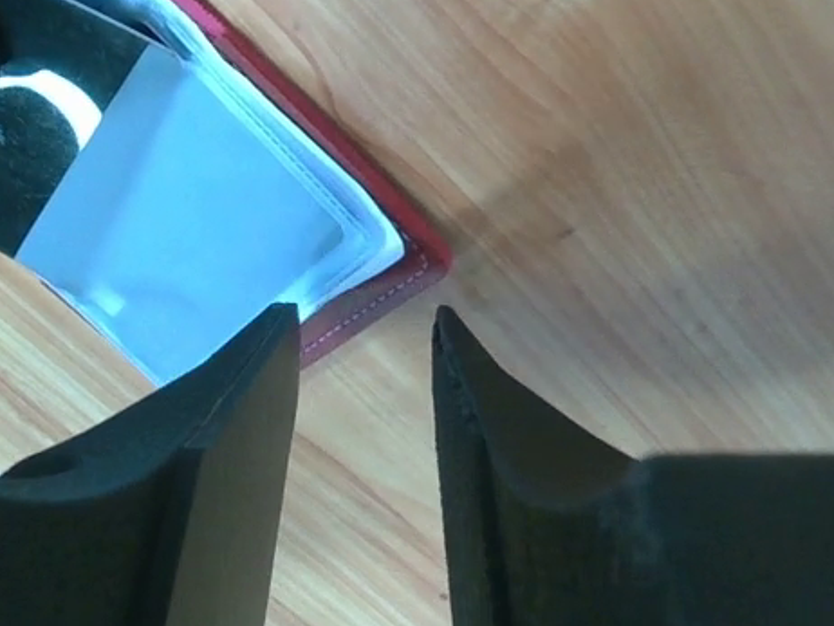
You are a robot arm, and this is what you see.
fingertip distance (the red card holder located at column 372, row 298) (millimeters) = 11
